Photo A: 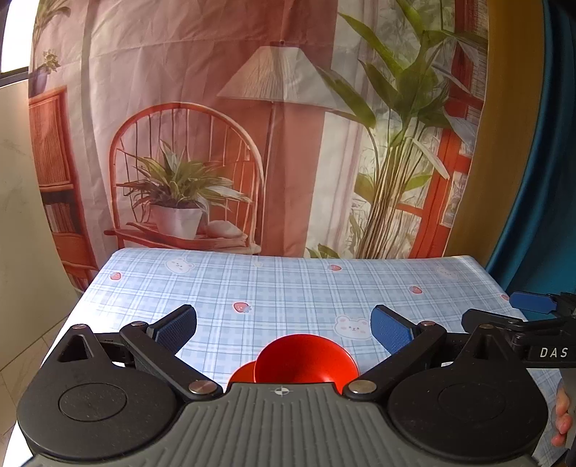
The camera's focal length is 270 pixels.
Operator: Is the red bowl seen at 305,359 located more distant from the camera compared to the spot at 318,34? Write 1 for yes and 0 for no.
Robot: 0
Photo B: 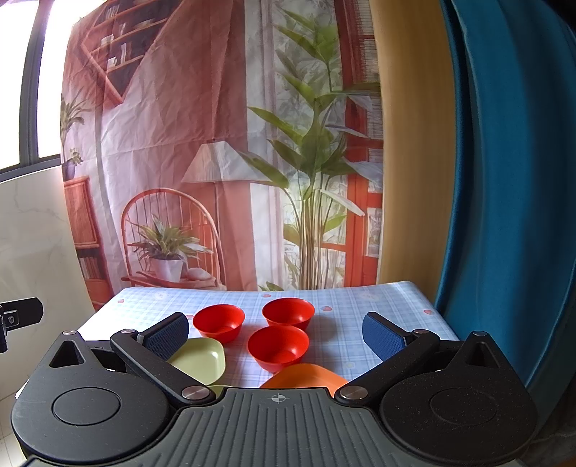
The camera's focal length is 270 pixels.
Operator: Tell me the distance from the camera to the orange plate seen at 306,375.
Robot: Approx. 0.450 meters
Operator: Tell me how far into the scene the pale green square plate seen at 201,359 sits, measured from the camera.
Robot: Approx. 0.511 meters
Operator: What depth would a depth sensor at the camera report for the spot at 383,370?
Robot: Approx. 0.067 meters
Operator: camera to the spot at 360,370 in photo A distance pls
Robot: Approx. 0.351 meters
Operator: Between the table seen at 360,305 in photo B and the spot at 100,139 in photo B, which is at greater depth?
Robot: The spot at 100,139 in photo B
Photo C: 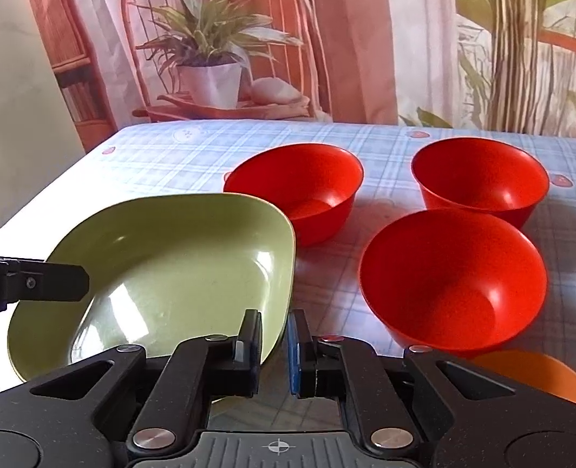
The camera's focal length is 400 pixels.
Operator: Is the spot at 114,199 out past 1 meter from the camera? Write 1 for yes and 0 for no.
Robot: 0
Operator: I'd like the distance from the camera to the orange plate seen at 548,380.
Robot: Approx. 0.186 meters
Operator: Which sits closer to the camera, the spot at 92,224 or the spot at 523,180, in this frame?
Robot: The spot at 92,224
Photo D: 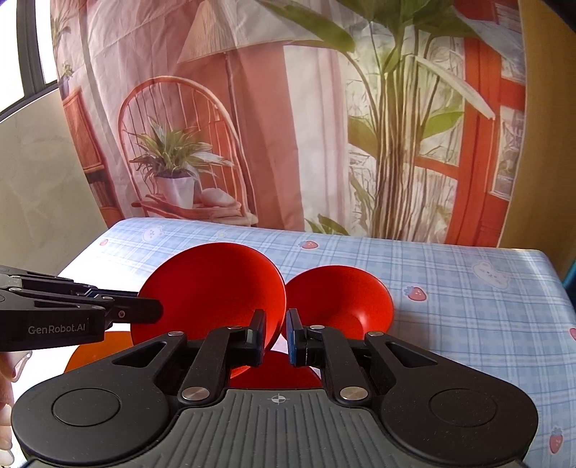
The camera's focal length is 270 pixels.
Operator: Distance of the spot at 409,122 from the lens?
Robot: Approx. 0.343 meters
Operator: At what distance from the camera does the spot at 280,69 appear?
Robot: Approx. 0.374 meters
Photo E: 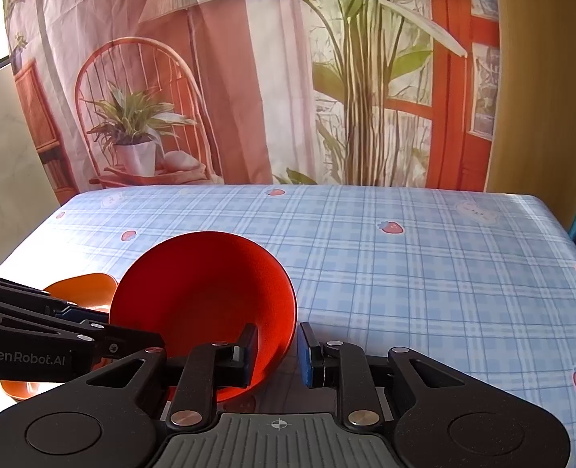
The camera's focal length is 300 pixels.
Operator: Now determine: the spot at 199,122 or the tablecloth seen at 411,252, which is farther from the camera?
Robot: The spot at 199,122
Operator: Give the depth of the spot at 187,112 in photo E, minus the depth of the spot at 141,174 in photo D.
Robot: -0.138 meters
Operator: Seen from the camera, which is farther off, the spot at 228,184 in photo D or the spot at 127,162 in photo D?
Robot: The spot at 127,162 in photo D
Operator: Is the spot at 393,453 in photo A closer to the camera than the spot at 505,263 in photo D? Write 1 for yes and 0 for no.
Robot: 1
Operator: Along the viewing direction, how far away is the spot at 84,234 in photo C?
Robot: Approx. 0.214 meters
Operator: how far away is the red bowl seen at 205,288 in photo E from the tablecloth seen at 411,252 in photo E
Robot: Approx. 0.223 meters
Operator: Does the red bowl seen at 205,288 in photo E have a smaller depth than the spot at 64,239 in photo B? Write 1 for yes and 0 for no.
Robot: 1
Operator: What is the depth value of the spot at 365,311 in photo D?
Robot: Approx. 0.287 meters
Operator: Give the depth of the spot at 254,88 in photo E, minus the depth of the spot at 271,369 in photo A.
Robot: 0.195 meters
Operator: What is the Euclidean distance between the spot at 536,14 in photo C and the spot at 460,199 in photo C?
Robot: Approx. 0.298 meters
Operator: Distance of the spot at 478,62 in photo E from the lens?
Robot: Approx. 0.331 meters
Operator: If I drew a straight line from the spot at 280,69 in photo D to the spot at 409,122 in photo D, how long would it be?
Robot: Approx. 0.225 meters
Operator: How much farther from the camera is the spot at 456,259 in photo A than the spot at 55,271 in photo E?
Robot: 0.290 meters
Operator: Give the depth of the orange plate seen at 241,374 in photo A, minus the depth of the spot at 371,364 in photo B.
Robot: -0.181 meters
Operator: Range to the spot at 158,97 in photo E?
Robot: Approx. 0.535 meters
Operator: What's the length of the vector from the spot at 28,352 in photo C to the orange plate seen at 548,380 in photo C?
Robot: Approx. 0.273 meters
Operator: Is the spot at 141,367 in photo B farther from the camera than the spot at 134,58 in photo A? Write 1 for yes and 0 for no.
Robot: 0
